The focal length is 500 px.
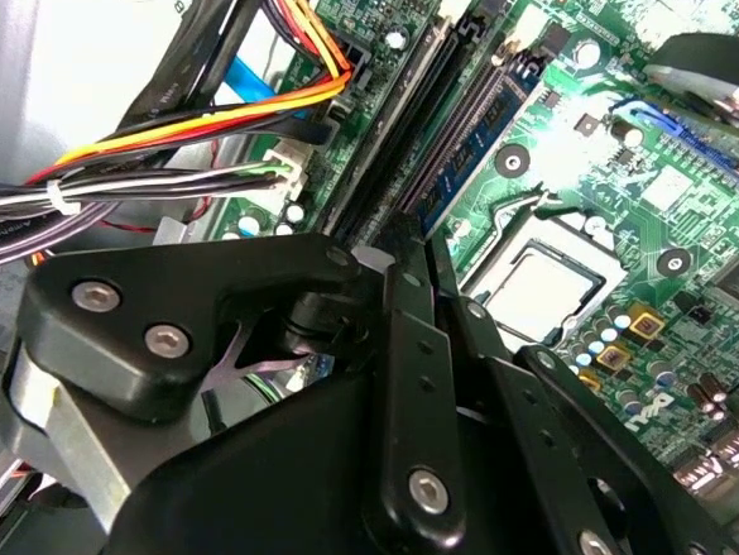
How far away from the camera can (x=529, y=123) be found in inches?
6.51

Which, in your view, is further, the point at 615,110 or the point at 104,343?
the point at 615,110

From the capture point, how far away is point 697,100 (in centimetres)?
12.2

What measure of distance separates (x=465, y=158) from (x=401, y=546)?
0.129 m

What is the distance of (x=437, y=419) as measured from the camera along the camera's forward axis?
0.257 feet

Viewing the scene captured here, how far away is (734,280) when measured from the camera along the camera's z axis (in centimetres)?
18.6

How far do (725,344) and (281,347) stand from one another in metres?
0.190

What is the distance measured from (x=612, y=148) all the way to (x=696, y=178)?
0.033m

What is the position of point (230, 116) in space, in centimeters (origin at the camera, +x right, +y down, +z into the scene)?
(-3.4, -4.0, 12.4)

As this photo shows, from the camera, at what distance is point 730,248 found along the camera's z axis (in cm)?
18.2

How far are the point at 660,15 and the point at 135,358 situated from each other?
168 mm

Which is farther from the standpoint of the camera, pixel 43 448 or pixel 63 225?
pixel 63 225

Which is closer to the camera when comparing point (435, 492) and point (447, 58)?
point (435, 492)

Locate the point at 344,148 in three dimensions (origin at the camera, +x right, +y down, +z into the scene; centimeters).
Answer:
(-0.9, -4.5, 17.4)

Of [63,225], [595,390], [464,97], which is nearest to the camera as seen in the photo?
[63,225]

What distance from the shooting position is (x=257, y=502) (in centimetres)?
6.0

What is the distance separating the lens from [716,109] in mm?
115

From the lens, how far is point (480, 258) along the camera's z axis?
18.9 centimetres

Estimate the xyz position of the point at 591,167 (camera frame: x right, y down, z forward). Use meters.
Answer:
(0.077, -0.038, 0.171)

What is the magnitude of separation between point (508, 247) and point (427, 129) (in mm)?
53

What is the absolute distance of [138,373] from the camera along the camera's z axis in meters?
0.068

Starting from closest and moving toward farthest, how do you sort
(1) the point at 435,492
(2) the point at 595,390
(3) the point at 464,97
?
(1) the point at 435,492 → (3) the point at 464,97 → (2) the point at 595,390
